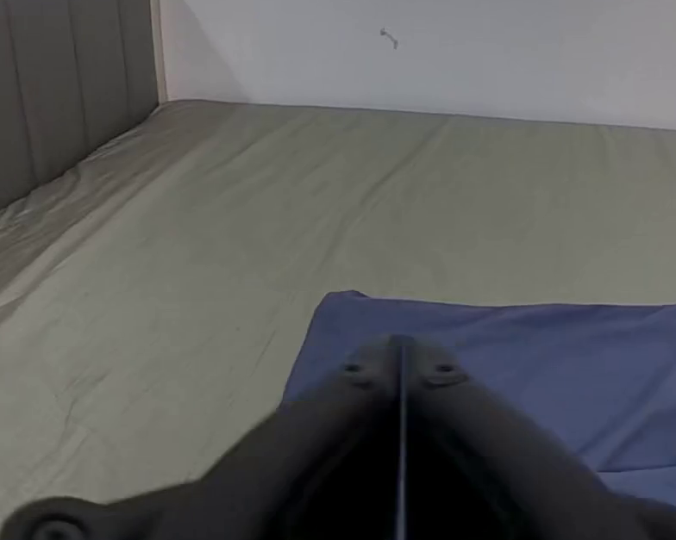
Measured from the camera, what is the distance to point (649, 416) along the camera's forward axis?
382 millimetres

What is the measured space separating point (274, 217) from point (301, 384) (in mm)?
307

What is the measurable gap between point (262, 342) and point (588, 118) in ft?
3.121

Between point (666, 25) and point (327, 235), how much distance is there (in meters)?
0.934

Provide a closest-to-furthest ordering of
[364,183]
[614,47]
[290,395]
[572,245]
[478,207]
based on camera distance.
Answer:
1. [290,395]
2. [572,245]
3. [478,207]
4. [364,183]
5. [614,47]

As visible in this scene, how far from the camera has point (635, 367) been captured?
1.419 feet

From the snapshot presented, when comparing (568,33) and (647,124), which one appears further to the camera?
(647,124)

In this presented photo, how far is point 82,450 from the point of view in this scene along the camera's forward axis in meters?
0.380

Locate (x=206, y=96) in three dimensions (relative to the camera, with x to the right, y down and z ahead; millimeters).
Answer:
(-349, -431, 1182)

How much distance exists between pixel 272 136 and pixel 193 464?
2.324ft

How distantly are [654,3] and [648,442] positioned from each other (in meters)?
0.987

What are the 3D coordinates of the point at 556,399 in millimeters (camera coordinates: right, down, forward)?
(193, 129, 418)

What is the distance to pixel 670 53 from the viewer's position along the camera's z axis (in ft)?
2.904

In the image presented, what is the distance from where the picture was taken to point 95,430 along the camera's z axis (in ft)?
1.311

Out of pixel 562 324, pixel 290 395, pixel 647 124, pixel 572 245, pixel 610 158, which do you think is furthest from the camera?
pixel 647 124

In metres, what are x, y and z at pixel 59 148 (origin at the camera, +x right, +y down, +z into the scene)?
(-0.527, -0.192, 0.814)

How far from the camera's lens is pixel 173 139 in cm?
93.8

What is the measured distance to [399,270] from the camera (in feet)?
1.941

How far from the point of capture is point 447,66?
1020mm

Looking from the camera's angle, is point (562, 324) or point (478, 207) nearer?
point (562, 324)

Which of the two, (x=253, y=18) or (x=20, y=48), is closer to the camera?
(x=20, y=48)

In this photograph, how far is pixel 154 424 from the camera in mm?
411

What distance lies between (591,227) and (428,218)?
0.791 ft
